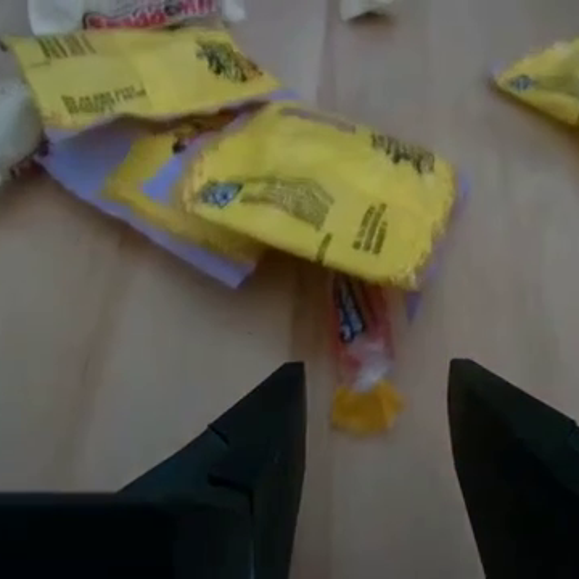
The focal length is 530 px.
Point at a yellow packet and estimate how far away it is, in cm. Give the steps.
Position in the image: (126, 71)
Edges: (29, 84), (257, 66)
Apparent size = √((257 - 29)² + (84 - 66)²) = 229 px
Actual size ≈ 7.3 cm
Depth = focal length × actual size / apparent size = 530 × 7.3 / 229 = 16.9 cm
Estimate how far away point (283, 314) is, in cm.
14.4
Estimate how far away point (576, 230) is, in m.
0.168
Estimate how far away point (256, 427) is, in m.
0.075
